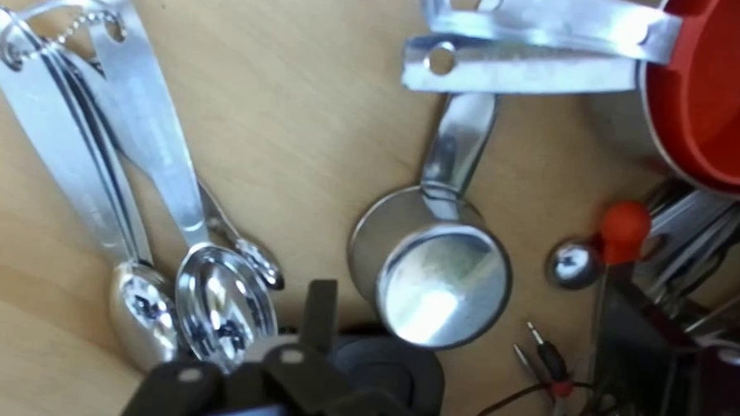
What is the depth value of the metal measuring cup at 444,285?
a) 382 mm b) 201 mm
b
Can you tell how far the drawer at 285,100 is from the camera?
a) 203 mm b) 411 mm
a
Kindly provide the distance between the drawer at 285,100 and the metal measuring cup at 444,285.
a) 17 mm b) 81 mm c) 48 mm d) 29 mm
b
